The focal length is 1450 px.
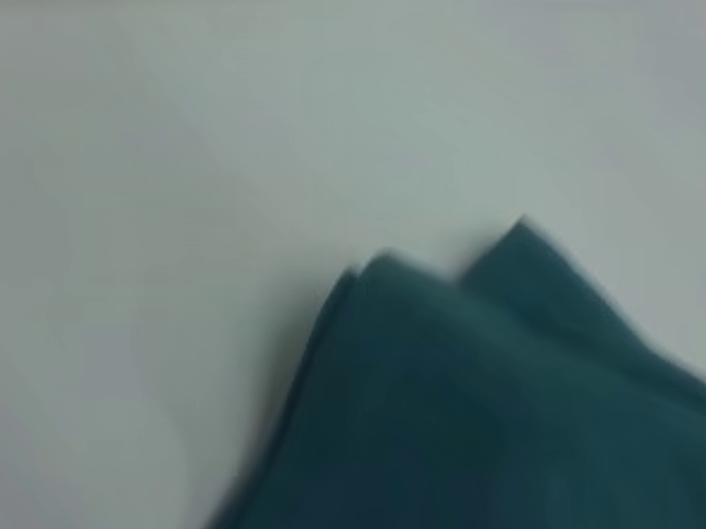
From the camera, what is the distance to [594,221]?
0.485 meters

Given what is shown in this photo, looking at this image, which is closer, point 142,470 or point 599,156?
point 142,470

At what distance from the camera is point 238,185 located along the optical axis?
0.401 m

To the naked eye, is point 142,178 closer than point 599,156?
Yes

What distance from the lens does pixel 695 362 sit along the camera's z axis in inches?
18.16

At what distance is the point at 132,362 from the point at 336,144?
0.125 m

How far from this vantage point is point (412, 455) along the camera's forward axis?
0.326 meters

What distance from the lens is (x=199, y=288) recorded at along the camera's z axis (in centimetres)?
36.6

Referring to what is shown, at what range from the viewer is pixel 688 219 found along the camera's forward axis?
517mm

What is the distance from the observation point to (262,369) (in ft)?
1.174

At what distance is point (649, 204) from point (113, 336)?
234mm

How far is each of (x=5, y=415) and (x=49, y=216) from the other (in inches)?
2.52

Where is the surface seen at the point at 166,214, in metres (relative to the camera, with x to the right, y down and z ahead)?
(-0.049, -0.013, 0.378)

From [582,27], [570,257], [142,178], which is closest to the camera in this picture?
[142,178]

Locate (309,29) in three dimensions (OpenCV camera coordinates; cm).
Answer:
(-1.4, -7.6, 47.2)

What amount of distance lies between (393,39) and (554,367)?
16.6cm

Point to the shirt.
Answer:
(503,501)

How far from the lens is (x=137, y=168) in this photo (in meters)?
0.383
